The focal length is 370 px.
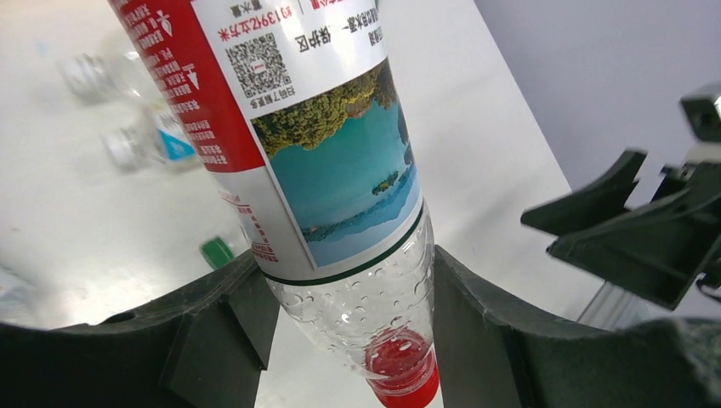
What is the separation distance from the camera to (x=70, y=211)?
318mm

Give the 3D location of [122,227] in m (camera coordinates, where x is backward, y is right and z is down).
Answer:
(-0.335, -0.222, 0.017)

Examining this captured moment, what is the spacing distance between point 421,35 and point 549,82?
0.876ft

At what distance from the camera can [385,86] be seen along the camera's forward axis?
0.298 ft

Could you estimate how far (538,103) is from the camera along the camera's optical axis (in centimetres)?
70.2

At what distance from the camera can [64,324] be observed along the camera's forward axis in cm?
30.0

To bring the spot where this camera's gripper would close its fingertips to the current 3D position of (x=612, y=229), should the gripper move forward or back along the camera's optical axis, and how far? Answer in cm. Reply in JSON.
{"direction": "forward", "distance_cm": 9.8}

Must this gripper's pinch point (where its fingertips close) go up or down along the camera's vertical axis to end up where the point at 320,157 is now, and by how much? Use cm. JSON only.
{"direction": "up", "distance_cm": 2.8}

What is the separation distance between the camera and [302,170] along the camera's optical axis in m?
0.084

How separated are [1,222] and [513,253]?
1.986 ft

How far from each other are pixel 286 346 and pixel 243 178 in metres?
0.336

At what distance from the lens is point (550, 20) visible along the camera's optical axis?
2.077 ft

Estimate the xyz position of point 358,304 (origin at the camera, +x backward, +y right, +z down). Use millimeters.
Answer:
(-109, -2, 29)

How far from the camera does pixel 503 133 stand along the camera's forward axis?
0.640 m

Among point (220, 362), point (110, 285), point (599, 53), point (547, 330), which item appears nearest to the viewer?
point (547, 330)

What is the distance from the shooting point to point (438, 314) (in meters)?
0.115

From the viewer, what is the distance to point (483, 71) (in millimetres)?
651

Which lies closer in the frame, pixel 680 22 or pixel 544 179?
pixel 680 22

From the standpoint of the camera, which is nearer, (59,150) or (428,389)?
(428,389)

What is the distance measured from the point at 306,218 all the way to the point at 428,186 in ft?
1.475

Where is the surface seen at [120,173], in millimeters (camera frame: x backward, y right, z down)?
(-344, -231, -32)

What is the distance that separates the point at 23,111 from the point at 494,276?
1.882 feet

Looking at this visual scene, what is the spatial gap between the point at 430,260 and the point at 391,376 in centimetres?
4.8

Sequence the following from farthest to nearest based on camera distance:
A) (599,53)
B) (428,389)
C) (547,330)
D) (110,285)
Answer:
(599,53)
(110,285)
(428,389)
(547,330)

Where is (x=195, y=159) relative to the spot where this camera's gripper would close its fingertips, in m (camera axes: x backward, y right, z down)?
(-0.199, -0.156, -0.063)

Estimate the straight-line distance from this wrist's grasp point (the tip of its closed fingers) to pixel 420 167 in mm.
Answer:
393
